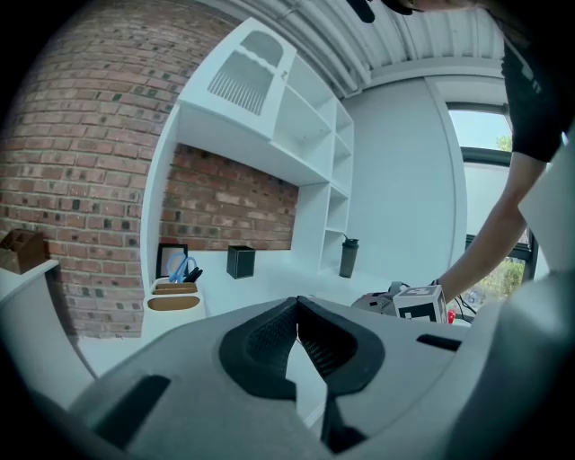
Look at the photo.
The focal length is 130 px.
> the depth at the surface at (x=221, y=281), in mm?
445mm or so.
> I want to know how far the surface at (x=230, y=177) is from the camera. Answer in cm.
61.6cm from the camera.
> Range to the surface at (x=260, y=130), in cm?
Around 35.7cm.
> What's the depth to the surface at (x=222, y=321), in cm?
It's 6.7cm away.
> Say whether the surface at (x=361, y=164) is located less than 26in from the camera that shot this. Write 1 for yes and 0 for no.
0
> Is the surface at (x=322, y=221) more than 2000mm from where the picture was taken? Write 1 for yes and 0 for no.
0
